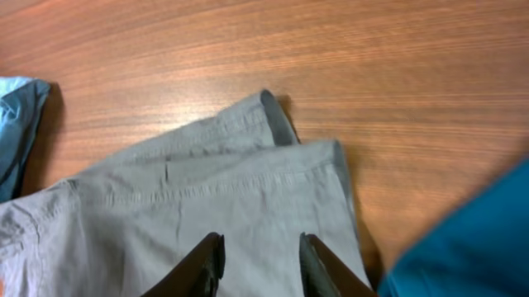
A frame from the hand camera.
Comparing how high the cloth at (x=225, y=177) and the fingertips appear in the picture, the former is higher.
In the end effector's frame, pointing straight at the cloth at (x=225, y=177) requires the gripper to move down.
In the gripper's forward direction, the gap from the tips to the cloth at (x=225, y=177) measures 158 millimetres.
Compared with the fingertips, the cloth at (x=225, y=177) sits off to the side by 38 millimetres left.
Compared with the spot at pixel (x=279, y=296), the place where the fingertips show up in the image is higher.
